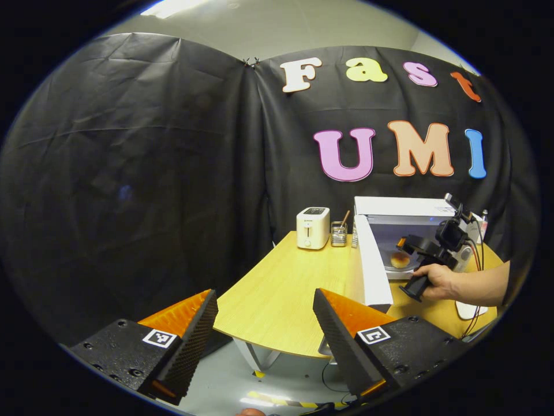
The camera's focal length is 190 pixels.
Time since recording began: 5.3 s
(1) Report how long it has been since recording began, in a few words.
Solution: 5.3 seconds
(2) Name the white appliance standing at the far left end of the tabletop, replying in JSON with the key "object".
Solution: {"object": "toaster"}
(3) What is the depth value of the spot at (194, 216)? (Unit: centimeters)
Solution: 57.8 cm
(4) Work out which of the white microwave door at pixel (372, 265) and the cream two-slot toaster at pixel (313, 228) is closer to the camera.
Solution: The white microwave door
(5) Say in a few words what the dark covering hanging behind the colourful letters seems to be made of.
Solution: Black fabric or plastic sheeting
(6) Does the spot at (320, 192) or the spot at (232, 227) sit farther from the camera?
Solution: The spot at (320, 192)
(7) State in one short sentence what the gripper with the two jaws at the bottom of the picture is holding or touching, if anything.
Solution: The gripper's jaws are open and holding nothing.
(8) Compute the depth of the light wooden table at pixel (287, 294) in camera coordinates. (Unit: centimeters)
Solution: 45.7 cm
